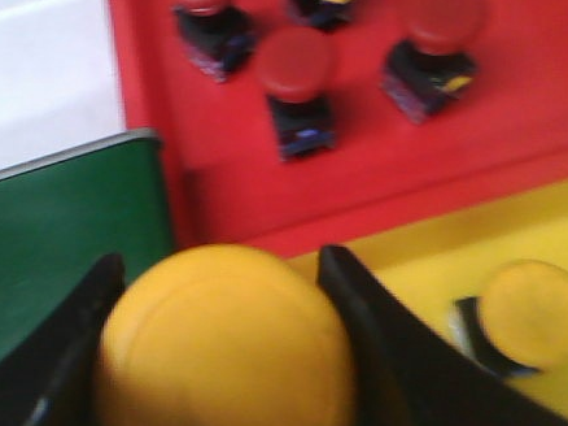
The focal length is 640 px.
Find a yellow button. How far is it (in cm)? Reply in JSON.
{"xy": [224, 351], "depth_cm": 8.3}
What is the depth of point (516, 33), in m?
0.360
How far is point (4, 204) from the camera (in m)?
0.279
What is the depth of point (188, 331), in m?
0.084
